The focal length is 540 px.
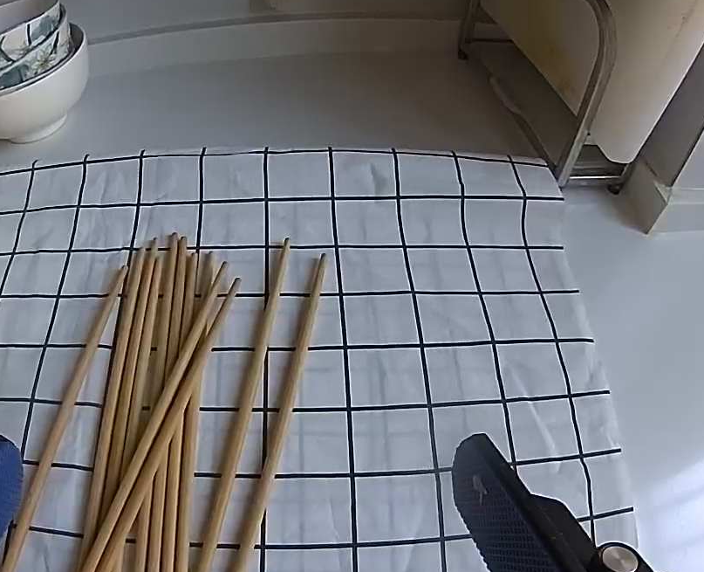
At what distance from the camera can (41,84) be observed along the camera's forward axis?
0.35 metres

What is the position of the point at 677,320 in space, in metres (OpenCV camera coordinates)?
(0.261, 0.024, 0.368)

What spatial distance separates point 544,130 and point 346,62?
208mm

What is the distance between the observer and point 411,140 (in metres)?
0.45

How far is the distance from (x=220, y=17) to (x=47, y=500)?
454 mm

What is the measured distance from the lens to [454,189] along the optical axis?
383mm

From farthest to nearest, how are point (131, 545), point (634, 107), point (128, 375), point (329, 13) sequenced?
point (329, 13) > point (634, 107) > point (128, 375) > point (131, 545)

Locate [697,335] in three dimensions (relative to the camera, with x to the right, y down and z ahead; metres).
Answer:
(0.280, 0.035, 0.363)

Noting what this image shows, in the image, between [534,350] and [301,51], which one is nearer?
[534,350]

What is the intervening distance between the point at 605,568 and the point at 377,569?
20.5cm

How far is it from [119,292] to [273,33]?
0.32 meters

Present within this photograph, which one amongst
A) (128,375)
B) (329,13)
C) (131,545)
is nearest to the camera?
(131,545)

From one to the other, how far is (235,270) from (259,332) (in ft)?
0.17

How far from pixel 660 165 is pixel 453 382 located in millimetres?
278

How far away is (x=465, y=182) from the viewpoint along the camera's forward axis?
38.4 cm

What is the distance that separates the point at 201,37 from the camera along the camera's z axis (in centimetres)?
47.7

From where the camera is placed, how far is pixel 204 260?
1.144 feet

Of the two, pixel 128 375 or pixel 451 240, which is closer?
pixel 128 375

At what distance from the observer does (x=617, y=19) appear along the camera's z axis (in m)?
0.31

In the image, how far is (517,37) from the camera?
44.1 cm

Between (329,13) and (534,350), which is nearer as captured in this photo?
(534,350)

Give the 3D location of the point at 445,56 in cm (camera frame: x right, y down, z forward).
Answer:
(11.0, -24.6, 54.3)

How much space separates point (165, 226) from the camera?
363mm
